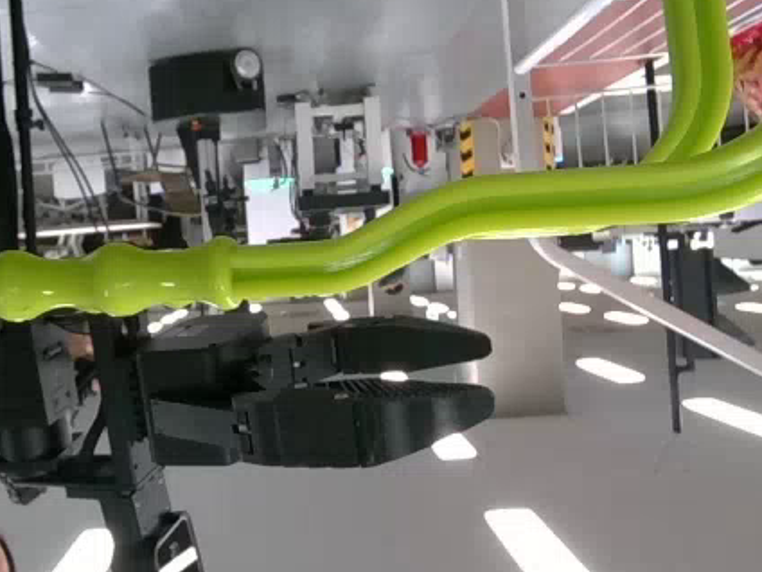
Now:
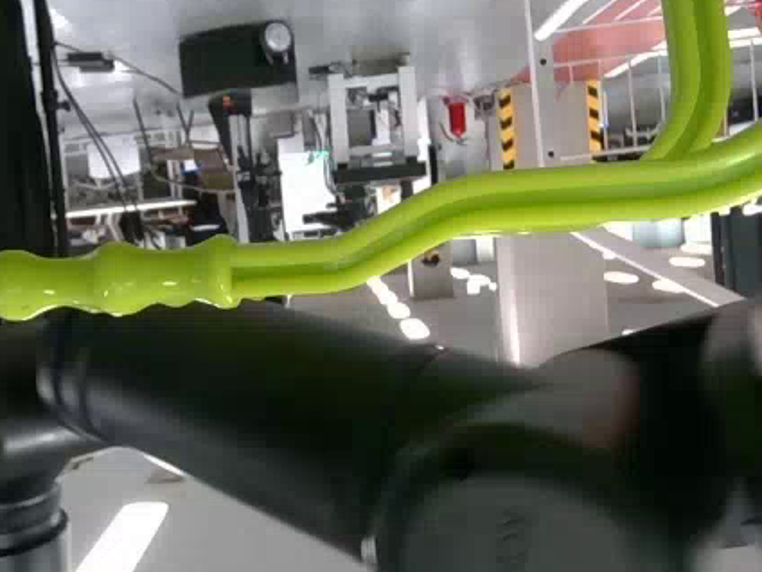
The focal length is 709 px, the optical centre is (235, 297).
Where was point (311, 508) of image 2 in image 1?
moved
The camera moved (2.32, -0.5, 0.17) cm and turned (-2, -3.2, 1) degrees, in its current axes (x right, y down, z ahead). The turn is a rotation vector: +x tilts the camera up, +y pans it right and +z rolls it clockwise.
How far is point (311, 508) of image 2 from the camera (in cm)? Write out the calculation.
Match in image 1: it moved, so can't triangulate
Estimated depth: about 24.4 cm
